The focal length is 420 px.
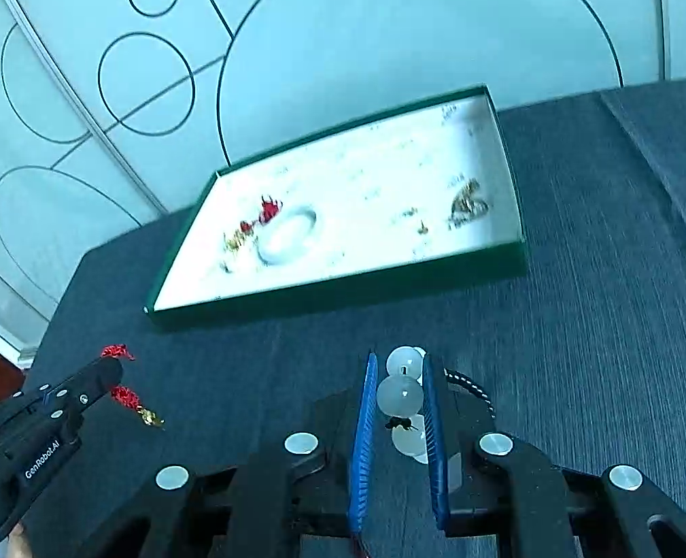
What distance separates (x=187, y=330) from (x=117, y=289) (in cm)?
20.1

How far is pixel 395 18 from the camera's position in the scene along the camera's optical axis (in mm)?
360

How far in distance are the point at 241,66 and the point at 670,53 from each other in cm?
49.7

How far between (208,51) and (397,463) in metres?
0.447

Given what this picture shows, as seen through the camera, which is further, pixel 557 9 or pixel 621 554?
pixel 557 9

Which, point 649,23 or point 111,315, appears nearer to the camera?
point 649,23

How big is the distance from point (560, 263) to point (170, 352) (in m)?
0.338

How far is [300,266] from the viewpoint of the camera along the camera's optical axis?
1.167 ft

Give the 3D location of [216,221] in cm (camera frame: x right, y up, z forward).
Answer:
(-14.9, 6.5, 47.1)

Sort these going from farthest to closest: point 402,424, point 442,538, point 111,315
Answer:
point 111,315
point 442,538
point 402,424

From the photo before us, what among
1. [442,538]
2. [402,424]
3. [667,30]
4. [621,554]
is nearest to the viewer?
[621,554]

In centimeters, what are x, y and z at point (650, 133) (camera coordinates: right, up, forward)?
(26.4, 12.6, 27.5)

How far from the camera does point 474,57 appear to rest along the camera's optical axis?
380 millimetres

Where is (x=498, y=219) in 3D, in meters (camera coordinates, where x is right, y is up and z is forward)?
(0.113, 0.044, 0.291)

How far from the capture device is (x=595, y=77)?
365 mm

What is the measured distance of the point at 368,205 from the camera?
368 mm

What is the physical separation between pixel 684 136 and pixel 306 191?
1.220 ft

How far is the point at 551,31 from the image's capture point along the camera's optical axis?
0.338 m

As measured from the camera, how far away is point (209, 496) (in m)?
0.072

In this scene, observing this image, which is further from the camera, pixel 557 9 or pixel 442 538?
pixel 557 9

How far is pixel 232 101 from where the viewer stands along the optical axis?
45.9 cm

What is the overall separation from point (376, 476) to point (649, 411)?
0.505ft

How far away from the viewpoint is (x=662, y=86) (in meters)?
0.301
